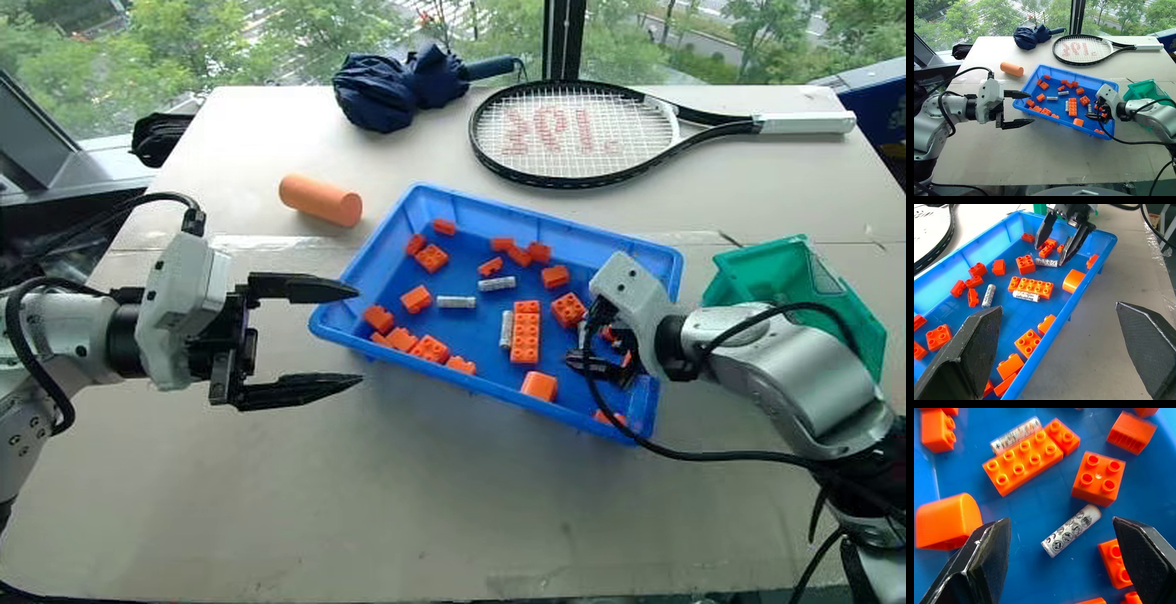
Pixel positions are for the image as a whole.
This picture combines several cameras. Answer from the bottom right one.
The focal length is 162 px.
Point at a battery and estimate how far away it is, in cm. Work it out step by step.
Pixel: (1071, 530)
Edge pixels: (1046, 551), (1097, 508)
Size in the image = √((1097 − 1046)² + (551 − 508)²) = 67 px
Real size ≈ 5.1 cm
Distance = focal length × real size / size in the image = 162 × 5.1 / 67 = 12.3 cm
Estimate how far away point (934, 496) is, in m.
0.138
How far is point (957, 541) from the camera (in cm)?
10.8
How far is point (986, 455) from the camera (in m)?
0.149
